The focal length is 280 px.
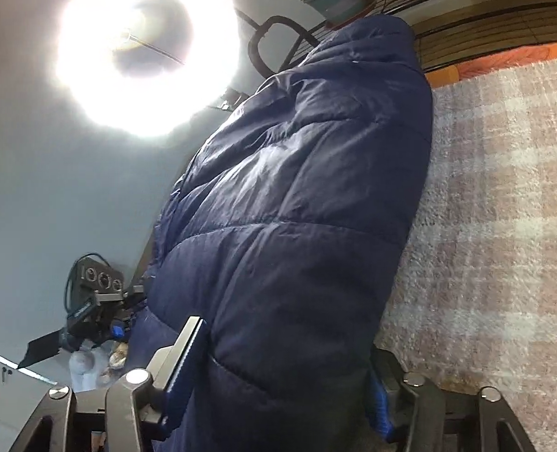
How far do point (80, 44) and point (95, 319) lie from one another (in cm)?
43.8

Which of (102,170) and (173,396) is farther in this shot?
(102,170)

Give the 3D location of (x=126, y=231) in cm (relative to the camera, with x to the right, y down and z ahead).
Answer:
(-132.3, 2.9, 221.8)

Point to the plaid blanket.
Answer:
(521, 228)

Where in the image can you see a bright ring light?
[86,68]

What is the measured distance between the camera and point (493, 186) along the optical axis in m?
0.100

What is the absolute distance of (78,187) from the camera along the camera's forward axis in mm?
1759

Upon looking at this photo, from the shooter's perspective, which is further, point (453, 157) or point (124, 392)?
point (453, 157)

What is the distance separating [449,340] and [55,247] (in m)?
2.295

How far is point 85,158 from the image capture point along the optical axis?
5.867ft

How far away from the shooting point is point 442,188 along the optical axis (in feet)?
0.404

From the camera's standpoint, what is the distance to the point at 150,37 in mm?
342

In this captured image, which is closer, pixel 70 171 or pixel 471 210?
pixel 471 210

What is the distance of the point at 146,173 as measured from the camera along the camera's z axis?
2349 mm

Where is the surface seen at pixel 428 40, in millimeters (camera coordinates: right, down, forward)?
(468, -587, 651)

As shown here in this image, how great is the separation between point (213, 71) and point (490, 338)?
461mm

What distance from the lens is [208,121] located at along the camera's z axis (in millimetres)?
2196

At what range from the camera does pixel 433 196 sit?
126 mm

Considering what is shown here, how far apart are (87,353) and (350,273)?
0.363 metres
